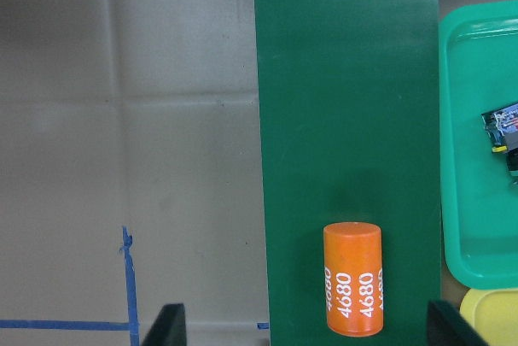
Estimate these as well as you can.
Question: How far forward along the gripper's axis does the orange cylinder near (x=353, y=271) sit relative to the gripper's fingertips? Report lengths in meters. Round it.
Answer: Along where the gripper points, the separation between its tips and the orange cylinder near (x=353, y=271) is 0.14 m.

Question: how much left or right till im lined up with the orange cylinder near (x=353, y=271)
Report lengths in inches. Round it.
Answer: Centering the tool tip on the orange cylinder near (x=353, y=271) calls for a sideways translation of 2 in right.

